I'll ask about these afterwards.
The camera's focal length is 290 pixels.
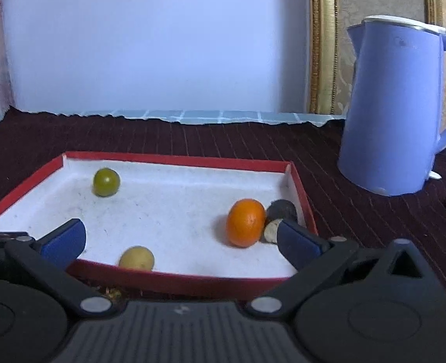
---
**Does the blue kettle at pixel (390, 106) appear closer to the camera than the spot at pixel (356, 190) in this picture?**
Yes.

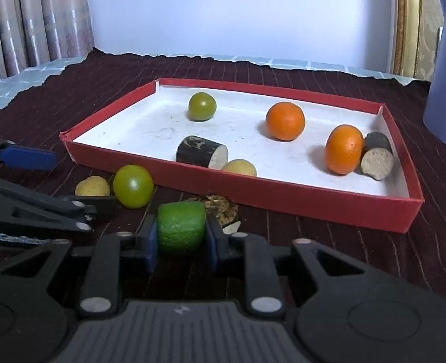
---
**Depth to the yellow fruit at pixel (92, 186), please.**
20.9 cm.

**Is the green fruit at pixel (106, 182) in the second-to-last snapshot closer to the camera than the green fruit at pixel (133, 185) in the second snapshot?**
No.

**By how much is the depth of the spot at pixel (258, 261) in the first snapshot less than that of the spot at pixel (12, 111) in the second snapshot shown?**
15.2 cm.

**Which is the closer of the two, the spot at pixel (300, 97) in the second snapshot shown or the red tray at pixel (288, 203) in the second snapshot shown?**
The red tray at pixel (288, 203) in the second snapshot shown.

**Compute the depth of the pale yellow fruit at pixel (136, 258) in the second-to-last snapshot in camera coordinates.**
21.6 cm.

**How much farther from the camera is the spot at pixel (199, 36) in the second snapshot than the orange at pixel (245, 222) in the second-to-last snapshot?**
67.1 cm.

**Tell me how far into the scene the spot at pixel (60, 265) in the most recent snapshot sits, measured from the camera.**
6.9 cm.

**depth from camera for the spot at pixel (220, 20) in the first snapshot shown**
76.3 cm.

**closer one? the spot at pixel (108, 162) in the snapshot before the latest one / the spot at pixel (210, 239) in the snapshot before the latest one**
The spot at pixel (210, 239) in the snapshot before the latest one.

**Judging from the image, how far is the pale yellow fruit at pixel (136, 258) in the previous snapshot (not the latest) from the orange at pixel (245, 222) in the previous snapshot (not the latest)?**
9.5 cm.

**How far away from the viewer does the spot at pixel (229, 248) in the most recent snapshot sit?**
10.0 cm.

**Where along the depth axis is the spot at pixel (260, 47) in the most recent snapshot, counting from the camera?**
86.2 cm.

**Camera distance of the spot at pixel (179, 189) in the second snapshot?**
22.9 cm.

